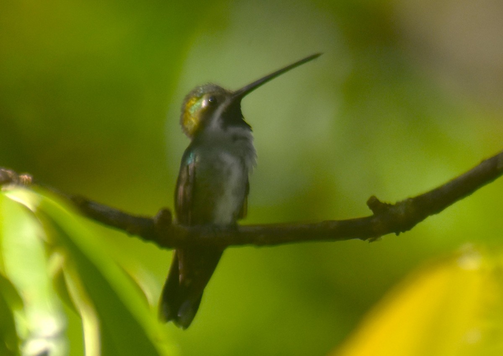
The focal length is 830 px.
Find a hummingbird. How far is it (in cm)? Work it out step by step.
Position in the image: (209, 186)
Endpoints: (177, 325), (233, 91)
Apparent span = √((233 − 177)² + (325 − 91)²) = 241 px
Actual span ≈ 8.4 cm
Depth = focal length × actual span / apparent span = 830 × 8.4 / 241 = 28.9 cm
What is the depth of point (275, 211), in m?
0.387
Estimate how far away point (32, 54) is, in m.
0.419
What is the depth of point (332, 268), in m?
0.408
